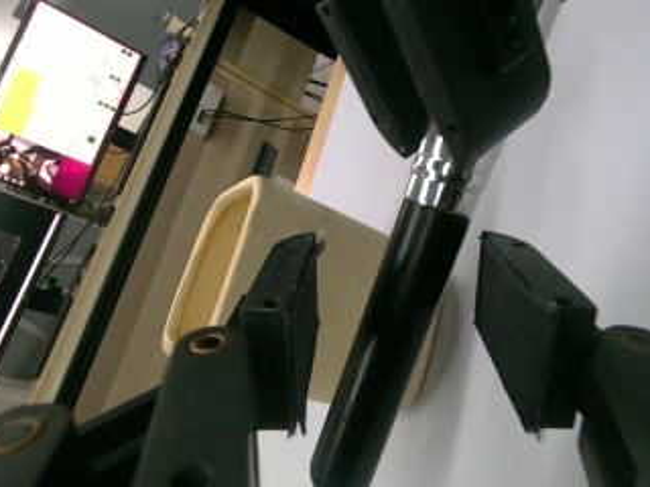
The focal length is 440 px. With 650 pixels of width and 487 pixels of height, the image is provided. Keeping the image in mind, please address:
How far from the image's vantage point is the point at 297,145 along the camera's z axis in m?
1.627

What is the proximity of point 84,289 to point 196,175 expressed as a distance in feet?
1.504

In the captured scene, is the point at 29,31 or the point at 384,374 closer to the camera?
the point at 384,374

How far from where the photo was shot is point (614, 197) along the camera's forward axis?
0.530 feet

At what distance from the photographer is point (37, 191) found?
5.066ft

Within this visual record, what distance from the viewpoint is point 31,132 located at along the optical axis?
4.982ft

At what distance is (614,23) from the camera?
19.1 centimetres

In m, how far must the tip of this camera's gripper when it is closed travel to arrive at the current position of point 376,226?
0.191

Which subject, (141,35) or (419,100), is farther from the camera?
(141,35)

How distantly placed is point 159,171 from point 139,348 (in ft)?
1.821

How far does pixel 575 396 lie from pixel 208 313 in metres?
0.192

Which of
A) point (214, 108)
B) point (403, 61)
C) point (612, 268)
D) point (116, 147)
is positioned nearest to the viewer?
point (403, 61)

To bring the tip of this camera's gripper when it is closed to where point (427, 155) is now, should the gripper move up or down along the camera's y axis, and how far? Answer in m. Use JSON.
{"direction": "up", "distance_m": 0.027}

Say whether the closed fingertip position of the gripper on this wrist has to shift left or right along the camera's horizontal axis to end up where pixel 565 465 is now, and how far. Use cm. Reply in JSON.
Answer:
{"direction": "right", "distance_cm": 6.4}

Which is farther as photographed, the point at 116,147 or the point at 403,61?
the point at 116,147

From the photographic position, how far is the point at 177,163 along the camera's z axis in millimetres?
1396

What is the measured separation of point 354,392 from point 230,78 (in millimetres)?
1537

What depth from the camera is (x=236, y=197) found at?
0.211m

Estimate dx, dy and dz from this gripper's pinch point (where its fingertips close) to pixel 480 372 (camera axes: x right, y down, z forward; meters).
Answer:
(0.050, 0.048, 0.073)

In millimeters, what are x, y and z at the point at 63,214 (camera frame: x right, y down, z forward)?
(-902, -102, 1586)

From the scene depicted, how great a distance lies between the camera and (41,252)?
154.8 centimetres

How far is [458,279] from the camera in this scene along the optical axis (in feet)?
0.712

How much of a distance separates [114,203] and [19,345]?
0.845m

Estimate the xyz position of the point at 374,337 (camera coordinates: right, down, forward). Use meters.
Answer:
(0.012, 0.022, 0.103)

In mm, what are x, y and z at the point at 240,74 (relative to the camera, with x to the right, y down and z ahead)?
(-282, -574, 1510)

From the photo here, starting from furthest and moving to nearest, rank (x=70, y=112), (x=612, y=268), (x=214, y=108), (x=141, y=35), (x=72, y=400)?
(x=141, y=35) > (x=70, y=112) > (x=214, y=108) > (x=72, y=400) > (x=612, y=268)

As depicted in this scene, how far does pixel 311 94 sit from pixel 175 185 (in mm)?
628
